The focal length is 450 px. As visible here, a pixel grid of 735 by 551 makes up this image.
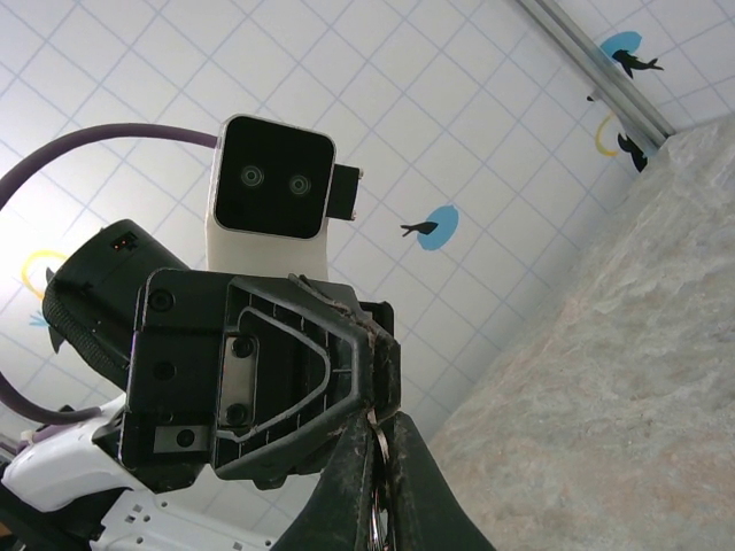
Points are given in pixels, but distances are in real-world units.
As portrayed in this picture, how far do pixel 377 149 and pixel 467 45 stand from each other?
22.8cm

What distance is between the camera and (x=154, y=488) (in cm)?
27.2

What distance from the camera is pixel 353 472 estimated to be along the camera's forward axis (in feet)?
0.23

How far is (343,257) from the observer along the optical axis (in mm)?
712

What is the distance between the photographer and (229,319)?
151 mm

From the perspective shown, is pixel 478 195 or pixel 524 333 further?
pixel 478 195

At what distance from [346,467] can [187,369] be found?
0.11m

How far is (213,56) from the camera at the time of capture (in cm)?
66.0

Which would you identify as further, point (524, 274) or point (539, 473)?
point (524, 274)

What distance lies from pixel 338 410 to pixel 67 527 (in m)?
0.41

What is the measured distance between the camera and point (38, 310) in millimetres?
641

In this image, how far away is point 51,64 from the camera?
625 millimetres

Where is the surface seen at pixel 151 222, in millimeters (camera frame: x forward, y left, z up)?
(658, 325, 80)

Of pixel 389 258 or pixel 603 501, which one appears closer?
pixel 603 501

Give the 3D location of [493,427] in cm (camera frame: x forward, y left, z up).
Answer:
(58.8, -15.9, -19.9)

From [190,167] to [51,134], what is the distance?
0.633 ft

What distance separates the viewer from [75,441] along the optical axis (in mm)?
314
